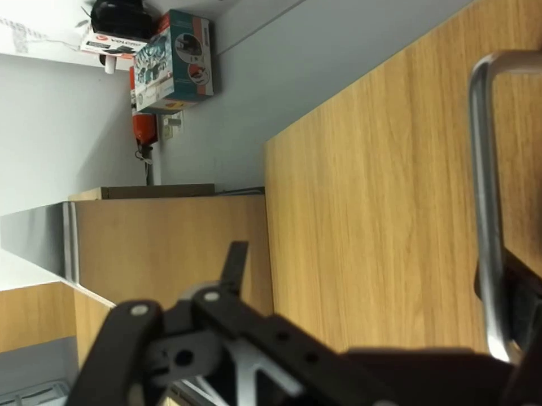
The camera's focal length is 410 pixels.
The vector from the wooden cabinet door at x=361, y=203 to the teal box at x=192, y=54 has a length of 0.99m.
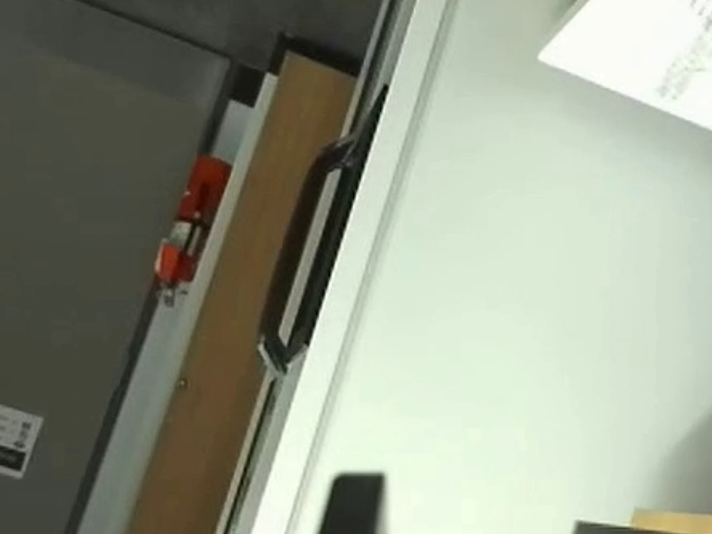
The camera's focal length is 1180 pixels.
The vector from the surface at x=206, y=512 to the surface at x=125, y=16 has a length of 1.98m.
